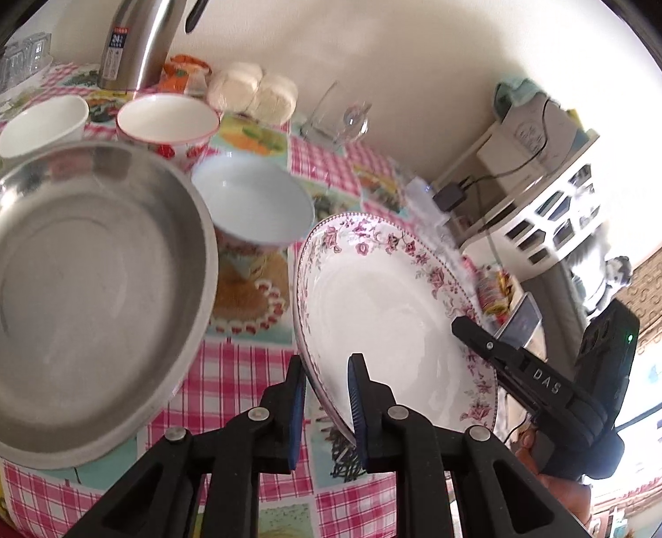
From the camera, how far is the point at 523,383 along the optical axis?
0.128 meters

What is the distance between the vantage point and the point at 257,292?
0.233 m

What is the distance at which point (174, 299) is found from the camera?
0.147m

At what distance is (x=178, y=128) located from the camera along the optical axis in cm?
25.2

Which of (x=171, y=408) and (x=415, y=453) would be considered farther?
(x=171, y=408)

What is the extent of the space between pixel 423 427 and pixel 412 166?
747 millimetres

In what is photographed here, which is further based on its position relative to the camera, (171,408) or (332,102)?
(332,102)

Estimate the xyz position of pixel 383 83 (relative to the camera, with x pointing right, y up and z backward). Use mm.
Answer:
(121, 427, -507)

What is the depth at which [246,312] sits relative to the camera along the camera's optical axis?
216 millimetres

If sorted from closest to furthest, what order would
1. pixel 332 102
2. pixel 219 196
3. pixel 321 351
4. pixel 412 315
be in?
1. pixel 321 351
2. pixel 412 315
3. pixel 219 196
4. pixel 332 102

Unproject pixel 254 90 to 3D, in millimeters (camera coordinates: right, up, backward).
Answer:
(-115, 282, -344)

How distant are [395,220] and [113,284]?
413 millimetres

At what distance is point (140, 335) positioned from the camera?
13.1 centimetres

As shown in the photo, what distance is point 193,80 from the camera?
321mm

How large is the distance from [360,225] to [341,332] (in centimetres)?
7.8

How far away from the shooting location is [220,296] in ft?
0.689

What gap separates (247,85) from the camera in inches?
13.11

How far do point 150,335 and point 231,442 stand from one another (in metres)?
0.111

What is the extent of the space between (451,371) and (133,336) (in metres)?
0.228

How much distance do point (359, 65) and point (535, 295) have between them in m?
0.810

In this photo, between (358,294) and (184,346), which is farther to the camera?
(358,294)

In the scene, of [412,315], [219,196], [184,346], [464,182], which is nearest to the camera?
[184,346]

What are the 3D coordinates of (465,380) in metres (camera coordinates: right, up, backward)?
(0.107, -0.085, -0.181)
